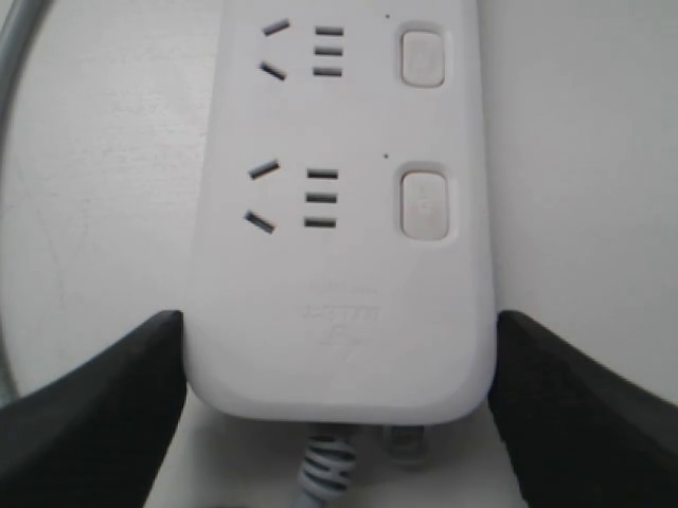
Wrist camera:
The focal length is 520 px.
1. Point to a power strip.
(x=339, y=234)
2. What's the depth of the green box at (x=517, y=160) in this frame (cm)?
I can't spot any green box.
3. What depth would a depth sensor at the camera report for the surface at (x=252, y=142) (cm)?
12.4 cm.
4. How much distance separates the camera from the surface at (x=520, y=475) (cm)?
7.0 cm.
